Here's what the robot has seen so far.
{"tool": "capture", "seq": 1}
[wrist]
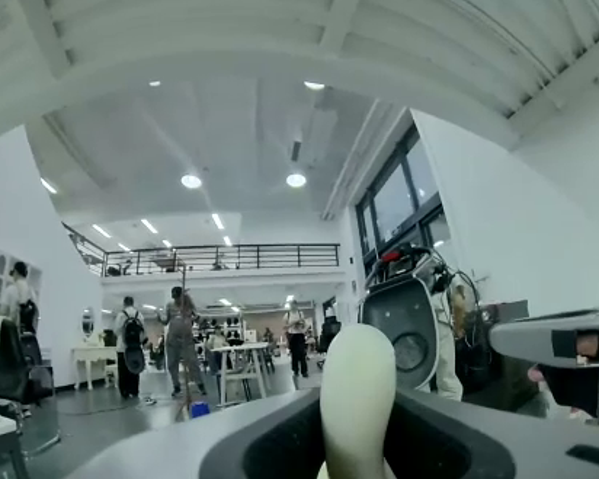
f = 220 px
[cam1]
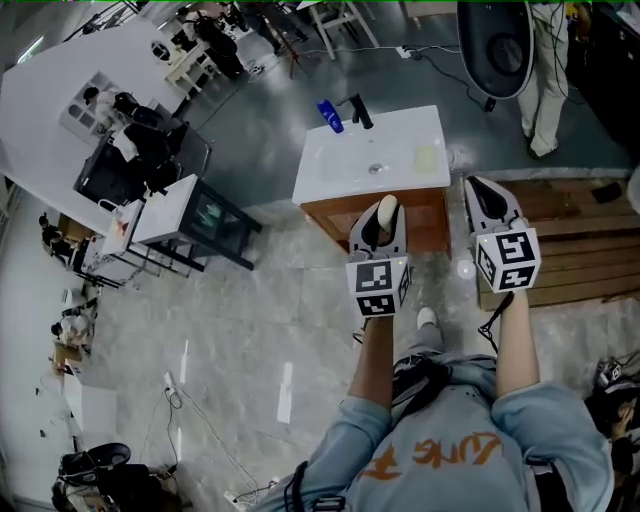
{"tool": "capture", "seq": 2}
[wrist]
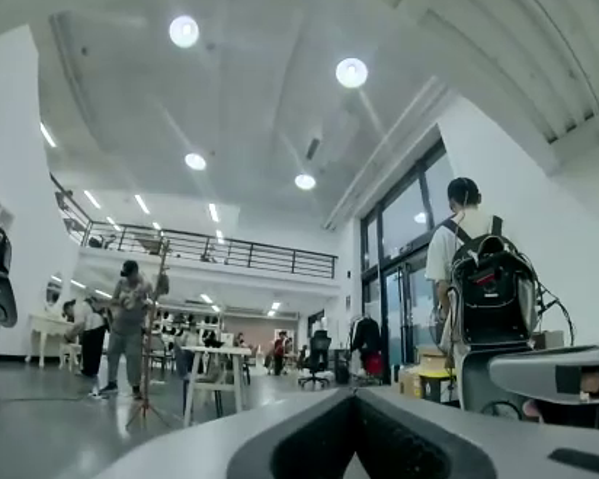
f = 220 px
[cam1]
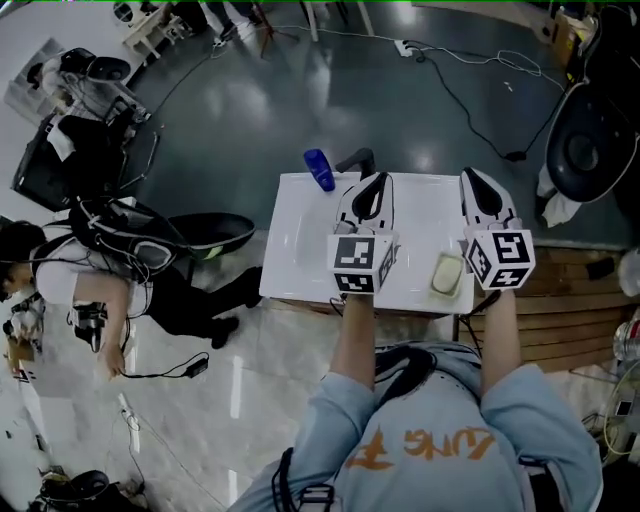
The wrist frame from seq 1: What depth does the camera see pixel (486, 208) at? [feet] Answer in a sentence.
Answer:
The camera is 6.6 feet from pixel (486, 208).
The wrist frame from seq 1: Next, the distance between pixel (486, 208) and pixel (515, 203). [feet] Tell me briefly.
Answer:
Around 1.2 feet.
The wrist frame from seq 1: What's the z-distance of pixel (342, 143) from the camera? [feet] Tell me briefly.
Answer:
About 17.7 feet from the camera.
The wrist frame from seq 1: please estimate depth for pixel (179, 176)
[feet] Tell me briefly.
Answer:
Close to 19.2 feet.
